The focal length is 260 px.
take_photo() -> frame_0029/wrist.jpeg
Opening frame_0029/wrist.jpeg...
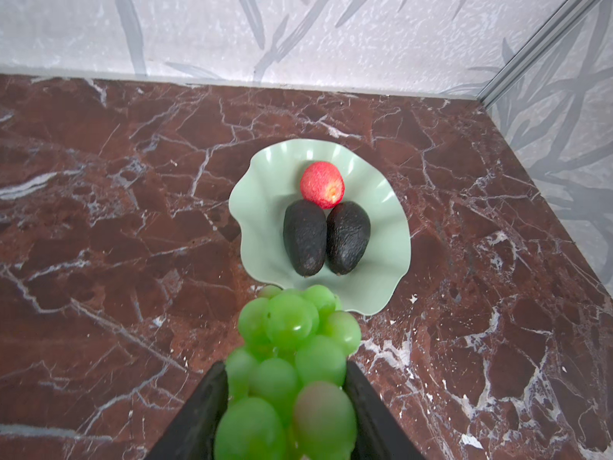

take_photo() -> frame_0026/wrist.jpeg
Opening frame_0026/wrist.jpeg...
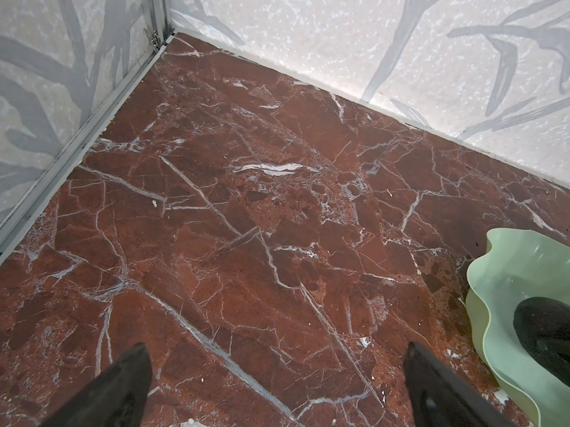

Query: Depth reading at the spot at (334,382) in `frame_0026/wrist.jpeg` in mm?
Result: 275 mm, roughly.
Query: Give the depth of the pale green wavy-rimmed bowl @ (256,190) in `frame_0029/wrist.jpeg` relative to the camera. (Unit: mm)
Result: Estimated at 320 mm.
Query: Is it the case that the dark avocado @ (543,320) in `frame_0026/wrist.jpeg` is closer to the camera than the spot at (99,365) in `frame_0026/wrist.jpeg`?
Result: no
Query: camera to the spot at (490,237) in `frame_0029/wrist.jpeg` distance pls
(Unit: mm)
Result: That's 484 mm.
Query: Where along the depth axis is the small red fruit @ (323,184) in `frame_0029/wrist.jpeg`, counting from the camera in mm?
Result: 332 mm or so.
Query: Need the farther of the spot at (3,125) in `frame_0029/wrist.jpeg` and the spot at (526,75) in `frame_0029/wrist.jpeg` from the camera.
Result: Farther: the spot at (526,75) in `frame_0029/wrist.jpeg`
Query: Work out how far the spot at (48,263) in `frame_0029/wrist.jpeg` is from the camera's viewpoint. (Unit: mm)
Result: Maybe 258 mm.
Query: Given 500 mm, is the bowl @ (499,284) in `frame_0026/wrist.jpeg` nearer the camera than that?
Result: yes
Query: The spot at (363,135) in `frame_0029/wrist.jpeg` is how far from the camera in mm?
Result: Its depth is about 500 mm.
